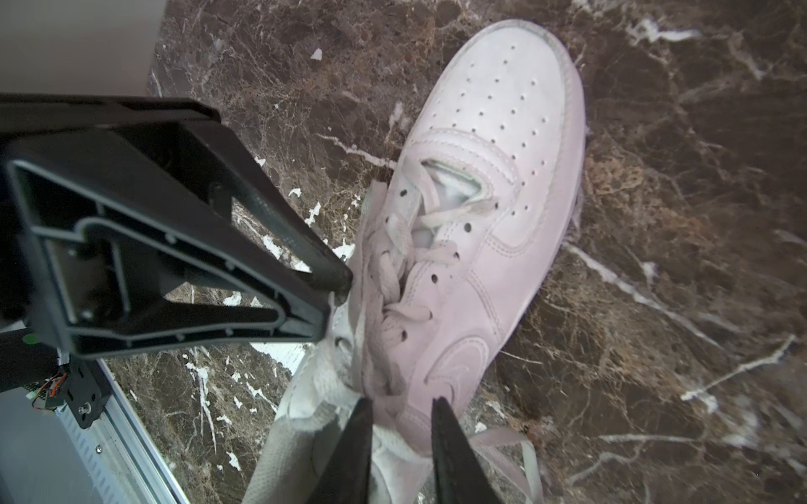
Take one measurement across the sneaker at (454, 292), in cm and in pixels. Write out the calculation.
Actual span ~ 9.0 cm
Edges: (356, 248), (518, 321)
Apparent span = sqrt((518 - 356)**2 + (321 - 248)**2) = 178 px
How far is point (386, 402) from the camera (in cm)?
10.1
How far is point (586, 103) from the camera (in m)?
0.16
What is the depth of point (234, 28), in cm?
25.2
